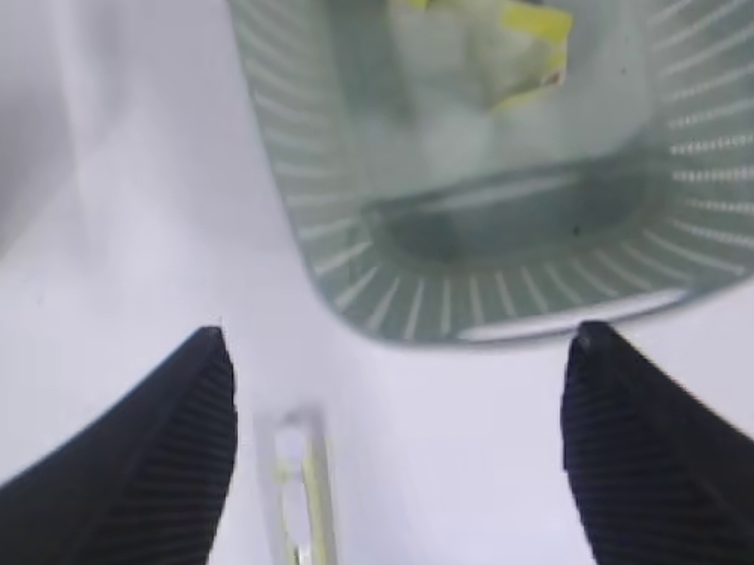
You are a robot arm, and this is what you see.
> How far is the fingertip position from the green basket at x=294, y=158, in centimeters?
approx 15.9 centimeters
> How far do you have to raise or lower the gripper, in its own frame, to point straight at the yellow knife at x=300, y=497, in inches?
It's 6.3 inches down in the gripper's frame.
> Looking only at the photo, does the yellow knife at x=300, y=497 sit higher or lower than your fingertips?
In the photo, the yellow knife at x=300, y=497 appears lower than the fingertips.
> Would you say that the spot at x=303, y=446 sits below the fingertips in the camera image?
Yes.
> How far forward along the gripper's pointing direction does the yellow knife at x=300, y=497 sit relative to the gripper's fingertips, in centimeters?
12.0 centimeters more.
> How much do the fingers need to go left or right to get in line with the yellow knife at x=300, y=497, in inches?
About 1.4 inches to the left, I think.
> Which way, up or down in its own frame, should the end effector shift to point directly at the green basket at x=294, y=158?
Move the gripper down.
